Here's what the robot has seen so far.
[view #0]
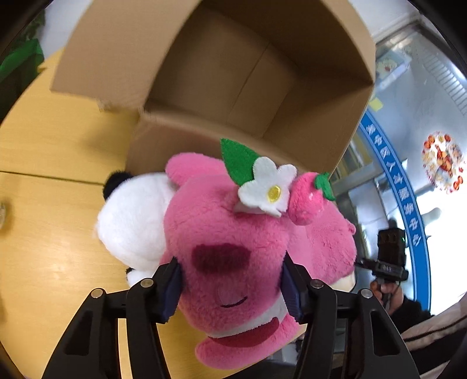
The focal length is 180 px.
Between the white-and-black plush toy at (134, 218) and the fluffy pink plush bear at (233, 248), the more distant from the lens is the white-and-black plush toy.
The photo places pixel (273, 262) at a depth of 10.0 cm.
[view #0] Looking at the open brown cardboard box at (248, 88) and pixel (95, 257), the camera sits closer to pixel (95, 257).
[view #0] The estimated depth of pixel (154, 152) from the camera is 21.7 cm.
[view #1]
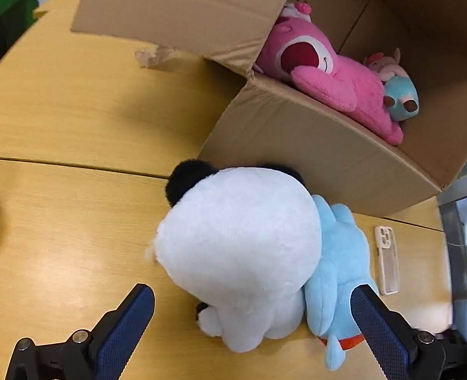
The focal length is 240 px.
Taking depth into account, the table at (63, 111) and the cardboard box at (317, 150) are 35.1 cm apart.
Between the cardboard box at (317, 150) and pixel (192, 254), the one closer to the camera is pixel (192, 254).
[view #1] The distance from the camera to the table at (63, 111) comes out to 26.6 cm.
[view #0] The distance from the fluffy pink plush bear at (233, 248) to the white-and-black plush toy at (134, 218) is 13.5 cm.
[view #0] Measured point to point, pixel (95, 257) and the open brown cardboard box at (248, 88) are 58.8 cm apart.
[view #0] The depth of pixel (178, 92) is 41.4 cm.
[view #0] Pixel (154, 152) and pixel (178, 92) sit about 30.9 cm from each other.
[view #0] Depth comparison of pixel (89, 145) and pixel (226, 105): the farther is pixel (226, 105).
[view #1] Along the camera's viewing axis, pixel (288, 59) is 29.5 cm out.
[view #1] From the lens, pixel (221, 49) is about 16.4 cm away.
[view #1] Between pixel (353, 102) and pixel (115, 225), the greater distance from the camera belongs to pixel (353, 102).
